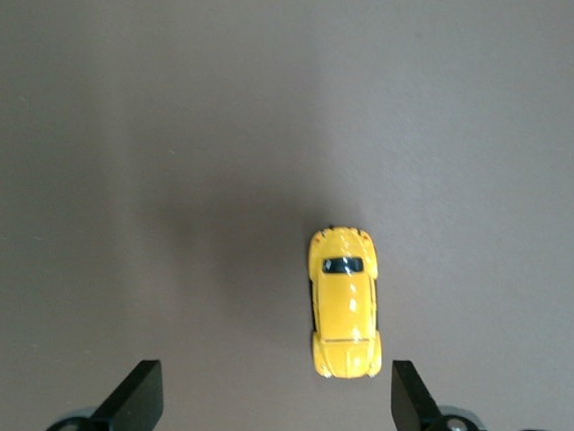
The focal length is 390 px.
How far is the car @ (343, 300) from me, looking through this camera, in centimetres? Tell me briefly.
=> The car @ (343, 300) is at a depth of 25.0 centimetres.
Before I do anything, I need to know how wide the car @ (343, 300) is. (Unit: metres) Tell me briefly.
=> The estimated width of the car @ (343, 300) is 0.043 metres.
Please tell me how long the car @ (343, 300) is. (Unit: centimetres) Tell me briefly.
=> Lengthwise, the car @ (343, 300) comes in at around 10.4 centimetres.
